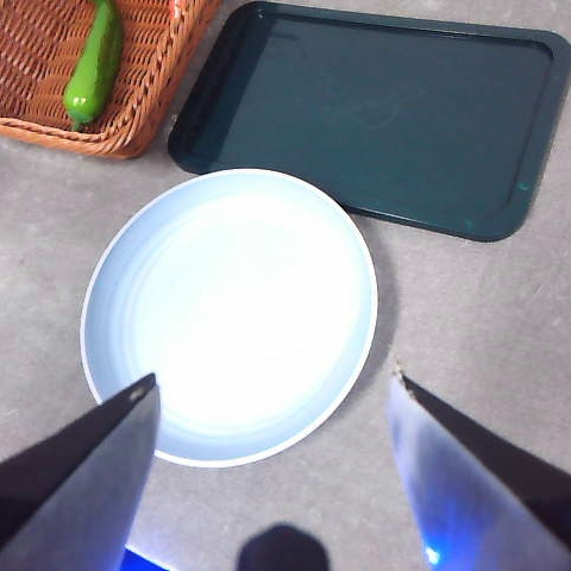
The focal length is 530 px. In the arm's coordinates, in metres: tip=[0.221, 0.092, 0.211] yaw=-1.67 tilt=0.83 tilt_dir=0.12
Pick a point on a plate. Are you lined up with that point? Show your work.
Plate: at (232, 290)
Where the gripper would land if lowered straight down: (349, 473)
Offset right in the picture ≈ -0.074 m
Offset up in the picture ≈ 0.121 m
Picture right, in the arm's axes = (cos(yaw), sin(yaw)) = (cos(-1.67), sin(-1.67)) = (-0.099, -0.995)
Picture up, in the arm's axes = (-sin(yaw), cos(yaw)) = (0.995, -0.099)
Move = offset right × picture right + offset up × picture up = -0.074 × (-0.099, -0.995) + 0.121 × (0.995, -0.099) = (0.128, 0.062) m
Goal = tip + move = (0.221, 0.092) + (0.128, 0.062) = (0.349, 0.154) m
Distance to move = √(0.128² + 0.062²) = 0.142 m
Lined up (within 0.02 m)? 0.142 ≥ 0.02, so no
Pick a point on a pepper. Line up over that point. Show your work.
Pepper: at (89, 88)
Where the gripper would land if lowered straight down: (349, 473)
Offset right in the picture ≈ -0.186 m
Offset up in the picture ≈ 0.287 m
Picture right, in the arm's axes = (cos(yaw), sin(yaw)) = (cos(-1.67), sin(-1.67)) = (-0.099, -0.995)
Picture up, in the arm's axes = (-sin(yaw), cos(yaw)) = (0.995, -0.099)
Move = offset right × picture right + offset up × picture up = -0.186 × (-0.099, -0.995) + 0.287 × (0.995, -0.099) = (0.304, 0.157) m
Goal = tip + move = (0.221, 0.092) + (0.304, 0.157) = (0.525, 0.249) m
Distance to move = √(0.304² + 0.157²) = 0.342 m
Lined up before moving (within 0.02 m)? 0.342 ≥ 0.02, so no
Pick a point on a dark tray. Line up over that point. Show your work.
Dark tray: at (420, 121)
Where the gripper would land if lowered straight down: (349, 473)
Offset right in the picture ≈ 0.063 m
Offset up in the picture ≈ 0.233 m
Picture right, in the arm's axes = (cos(yaw), sin(yaw)) = (cos(-1.67), sin(-1.67)) = (-0.099, -0.995)
Picture up, in the arm's axes = (-sin(yaw), cos(yaw)) = (0.995, -0.099)
Move = offset right × picture right + offset up × picture up = 0.063 × (-0.099, -0.995) + 0.233 × (0.995, -0.099) = (0.226, -0.086) m
Goal = tip + move = (0.221, 0.092) + (0.226, -0.086) = (0.447, 0.006) m
Distance to move = √(0.226² + (-0.086)²) = 0.242 m
Lined up before moving (within 0.02 m)? 0.242 ≥ 0.02, so no
